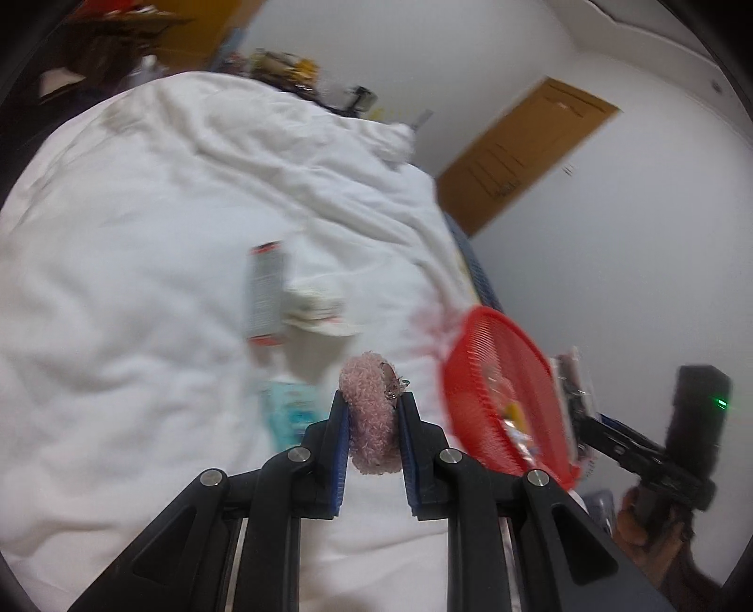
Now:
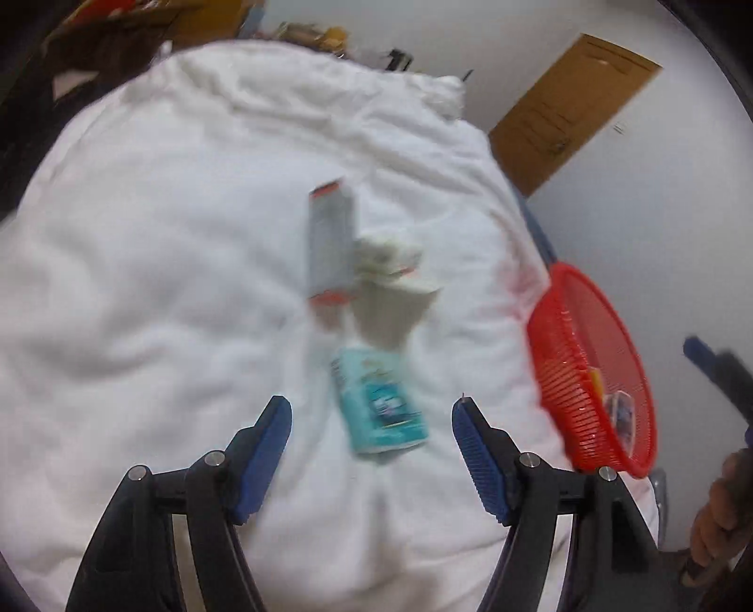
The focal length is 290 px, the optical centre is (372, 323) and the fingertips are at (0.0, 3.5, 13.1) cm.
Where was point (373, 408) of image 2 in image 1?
[293, 428]
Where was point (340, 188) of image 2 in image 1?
[277, 247]
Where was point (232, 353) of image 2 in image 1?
[187, 381]
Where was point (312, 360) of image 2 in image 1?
[247, 389]
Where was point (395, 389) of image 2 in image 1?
[312, 415]
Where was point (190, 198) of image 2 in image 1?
[158, 250]
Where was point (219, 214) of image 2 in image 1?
[180, 267]
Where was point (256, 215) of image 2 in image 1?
[208, 267]
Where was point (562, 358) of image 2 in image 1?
[471, 392]
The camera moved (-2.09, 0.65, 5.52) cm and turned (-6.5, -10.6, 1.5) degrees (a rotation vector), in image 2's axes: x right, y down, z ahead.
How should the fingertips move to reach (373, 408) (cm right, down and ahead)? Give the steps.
Match in image 1: (293, 428)
Lens distortion: too large to triangulate
Depth ≈ 19.4 cm
Right of the camera = (x - centre x) · depth / focal length = (373 - 372) · 19.4 / 290 = 0.1 cm
Down from the camera = (y - centre y) · depth / focal length = (408 - 323) · 19.4 / 290 = 5.7 cm
From the fingertips = (right, down, depth) - fingertips = (0.1, 5.7, 19.4) - (0.0, 3.5, 13.1) = (0.1, 2.2, 6.3) cm
Between the fingers? no
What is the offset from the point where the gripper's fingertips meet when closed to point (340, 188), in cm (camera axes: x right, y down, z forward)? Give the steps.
Match in image 1: (277, 247)
Lens distortion: too large to triangulate
Depth ≈ 22.0 cm
Right of the camera ≈ -2.6 cm
Down from the camera ≈ -11.2 cm
From the fingertips = (right, down, depth) - fingertips = (-2.6, -11.2, 22.0) - (0.0, 3.5, 13.1) = (-2.6, -14.7, 8.9) cm
Between the fingers? no
